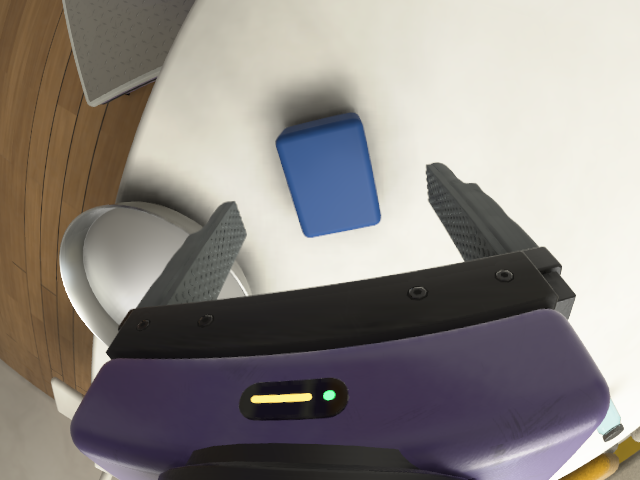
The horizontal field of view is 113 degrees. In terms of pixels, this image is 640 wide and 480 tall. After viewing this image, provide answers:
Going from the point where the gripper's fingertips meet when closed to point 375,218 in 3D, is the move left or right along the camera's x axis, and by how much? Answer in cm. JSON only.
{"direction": "right", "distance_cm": 3.3}

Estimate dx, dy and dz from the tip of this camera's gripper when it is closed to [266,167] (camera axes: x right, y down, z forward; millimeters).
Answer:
(-50, -36, 71)

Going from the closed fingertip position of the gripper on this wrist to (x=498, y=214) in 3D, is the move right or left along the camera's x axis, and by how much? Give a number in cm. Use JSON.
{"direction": "right", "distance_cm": 5.9}

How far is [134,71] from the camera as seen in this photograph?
2.262ft

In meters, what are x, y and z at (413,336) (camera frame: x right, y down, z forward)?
(0.018, 0.019, 0.060)

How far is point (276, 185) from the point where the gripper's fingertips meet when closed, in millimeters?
91

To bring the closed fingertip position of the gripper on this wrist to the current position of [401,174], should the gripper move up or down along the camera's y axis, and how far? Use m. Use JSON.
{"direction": "up", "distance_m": 0.030}

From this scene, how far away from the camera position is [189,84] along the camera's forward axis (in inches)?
8.71

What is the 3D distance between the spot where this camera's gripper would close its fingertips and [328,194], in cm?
3.8

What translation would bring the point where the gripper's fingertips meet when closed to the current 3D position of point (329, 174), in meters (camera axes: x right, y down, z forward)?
(0.000, -0.021, 0.030)

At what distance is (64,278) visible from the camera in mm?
288

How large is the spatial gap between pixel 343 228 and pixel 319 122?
7.7cm

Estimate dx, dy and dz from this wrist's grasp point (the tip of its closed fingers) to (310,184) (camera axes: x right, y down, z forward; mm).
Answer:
(-13, -15, 34)

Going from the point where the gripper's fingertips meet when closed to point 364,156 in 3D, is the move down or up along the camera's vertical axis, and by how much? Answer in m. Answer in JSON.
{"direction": "up", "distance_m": 0.032}

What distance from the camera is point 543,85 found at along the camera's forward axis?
0.664 ft

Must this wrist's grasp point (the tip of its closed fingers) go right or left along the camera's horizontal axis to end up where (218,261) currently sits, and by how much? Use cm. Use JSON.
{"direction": "left", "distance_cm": 5.6}

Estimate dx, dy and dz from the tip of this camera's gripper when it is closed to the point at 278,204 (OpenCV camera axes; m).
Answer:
(-0.042, -0.007, 0.087)

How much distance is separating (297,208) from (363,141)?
66mm

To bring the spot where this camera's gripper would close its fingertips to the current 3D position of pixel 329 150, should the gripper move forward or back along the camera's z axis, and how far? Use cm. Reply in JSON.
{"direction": "forward", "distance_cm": 2.2}

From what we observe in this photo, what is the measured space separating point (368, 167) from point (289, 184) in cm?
5.5
